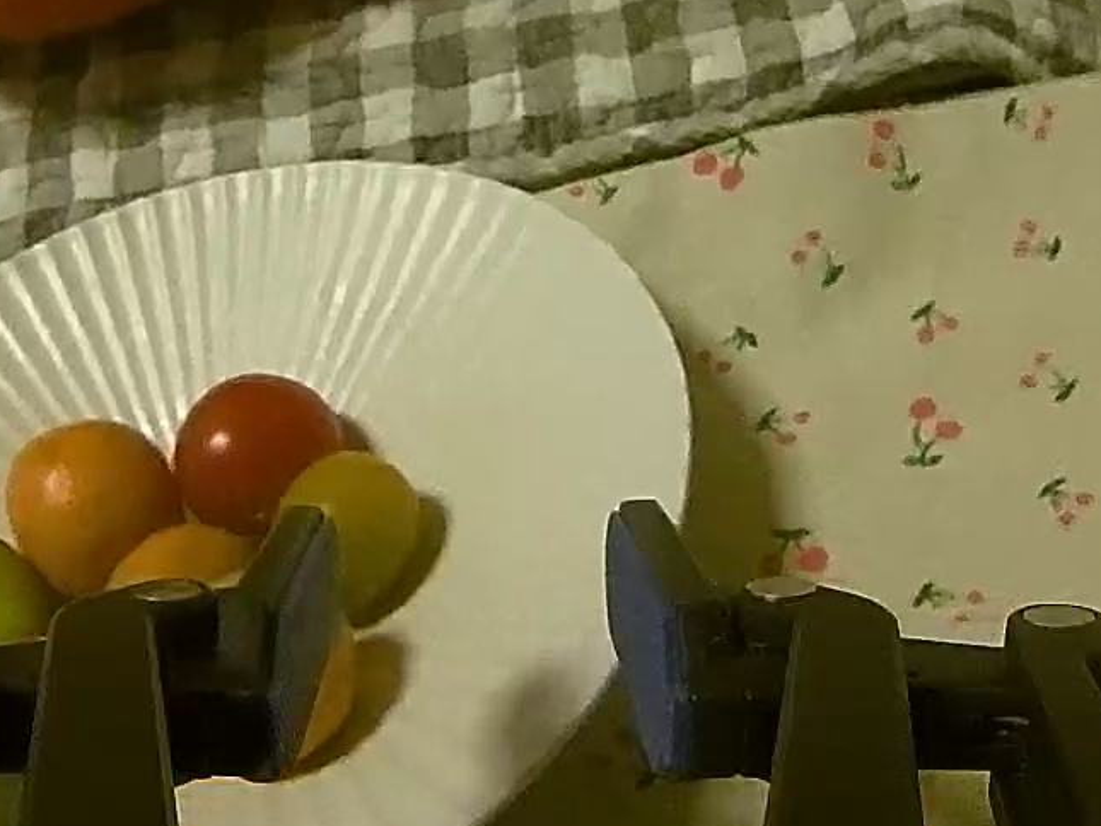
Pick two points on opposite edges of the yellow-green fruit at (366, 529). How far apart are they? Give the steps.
True size ~ 2.8 cm
Edges: (321, 459), (399, 580)
Size in the image = sqrt((399 - 321)**2 + (580 - 459)**2) = 144 px
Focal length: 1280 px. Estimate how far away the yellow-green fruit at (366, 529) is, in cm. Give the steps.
Distance from the camera = focal length * true size / size in the image = 1280 * 2.8 / 144 = 24.9 cm
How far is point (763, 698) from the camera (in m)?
0.092
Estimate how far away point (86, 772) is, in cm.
7.0
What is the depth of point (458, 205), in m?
0.296
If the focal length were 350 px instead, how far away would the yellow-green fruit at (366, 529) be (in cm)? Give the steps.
Distance from the camera = focal length * true size / size in the image = 350 * 2.8 / 144 = 6.8 cm
